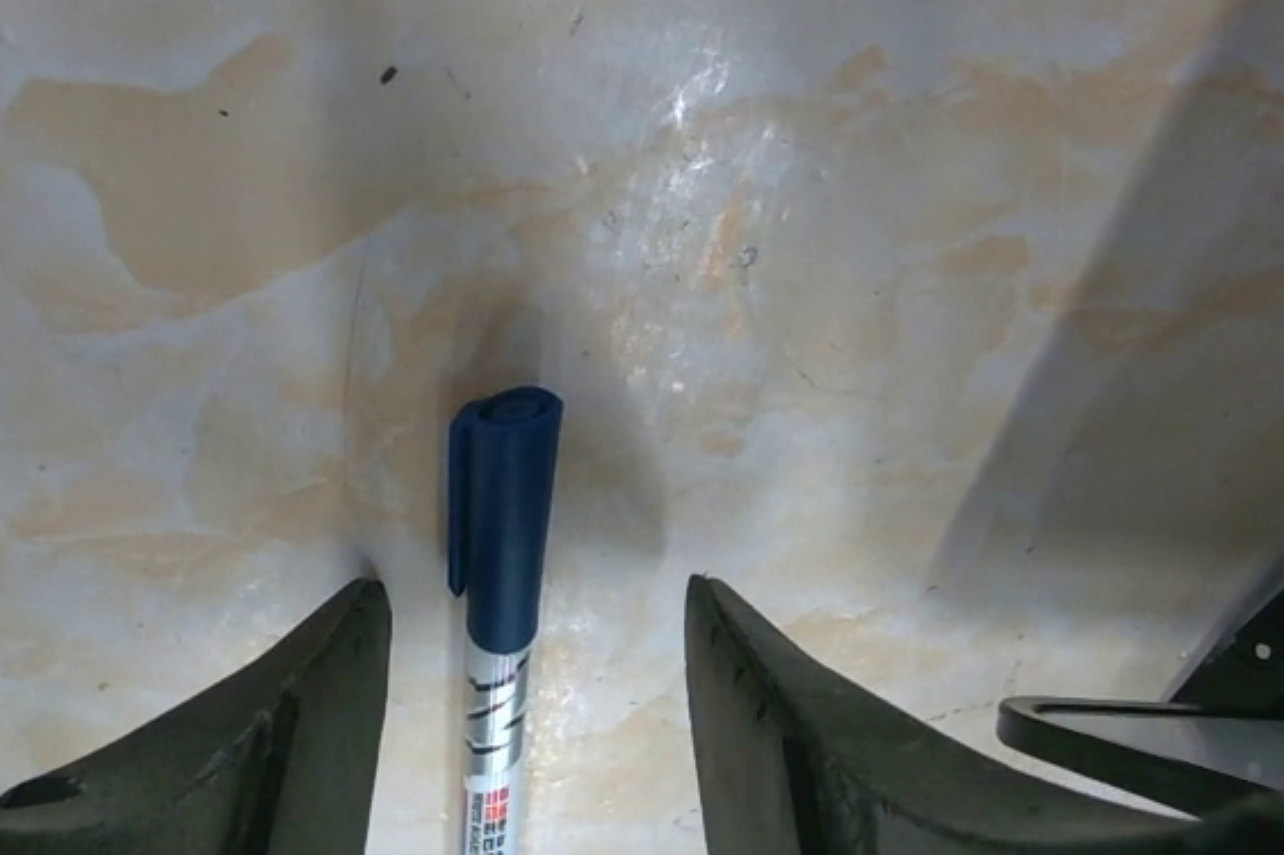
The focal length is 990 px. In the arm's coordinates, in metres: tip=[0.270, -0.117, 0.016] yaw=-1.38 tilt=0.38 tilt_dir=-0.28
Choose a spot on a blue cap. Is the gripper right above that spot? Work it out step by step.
Blue cap: at (507, 422)
Spot straight below the gripper: (533, 602)
Gap right in the image ~ -0.004 m
Gap up in the image ~ 0.032 m
Image right, in the arm's axes = (cos(yaw), sin(yaw)) = (cos(-1.38), sin(-1.38)) = (0.190, -0.982)
Image up, in the arm's axes = (-sin(yaw), cos(yaw)) = (0.982, 0.190)
Move = gap right * image right + gap up * image up = -0.004 * (0.190, -0.982) + 0.032 * (0.982, 0.190) = (0.031, 0.010) m
Goal = tip + move = (0.270, -0.117) + (0.031, 0.010) = (0.301, -0.107) m
Distance to move = sqrt(0.031**2 + 0.010**2) = 0.033 m
Lined up (within 0.02 m)? 0.033 >= 0.02, so no
